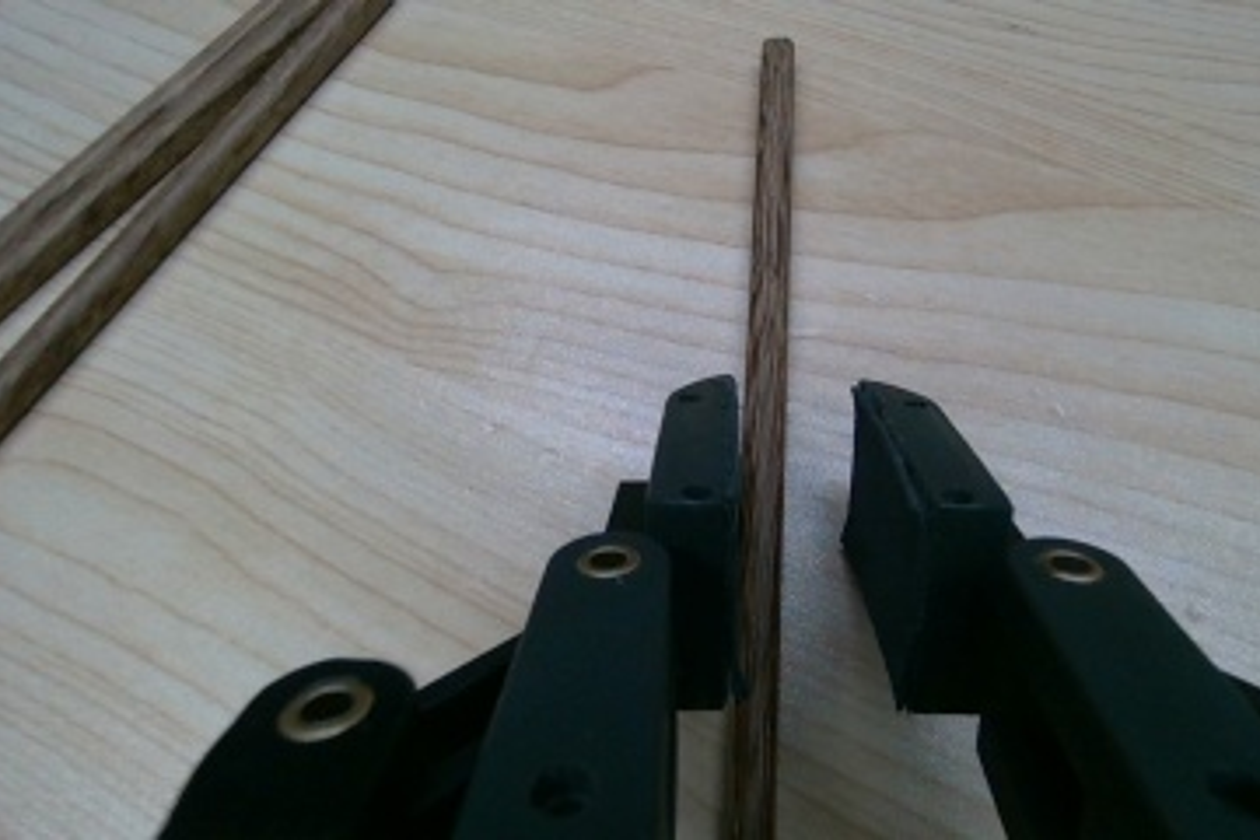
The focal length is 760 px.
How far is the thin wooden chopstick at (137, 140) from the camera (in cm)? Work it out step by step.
Physical size ≈ 1.4 cm
Edges: (119, 119), (165, 172)
Size in pixels = √((165 - 119)² + (172 - 119)²) = 70 px
Depth = focal length · physical size / size in pixels = 760 · 1.4 / 70 = 15.2 cm
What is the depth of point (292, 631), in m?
0.106
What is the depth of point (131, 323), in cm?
13.4
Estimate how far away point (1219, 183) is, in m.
0.145
